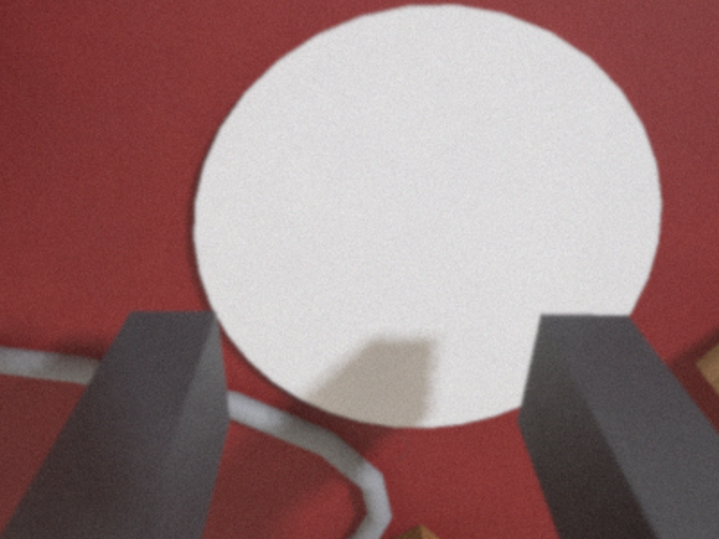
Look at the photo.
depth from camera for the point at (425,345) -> 134 mm
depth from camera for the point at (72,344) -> 141 mm
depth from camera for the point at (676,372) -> 141 mm
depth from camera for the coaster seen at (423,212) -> 118 mm
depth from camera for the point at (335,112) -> 109 mm
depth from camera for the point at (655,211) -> 117 mm
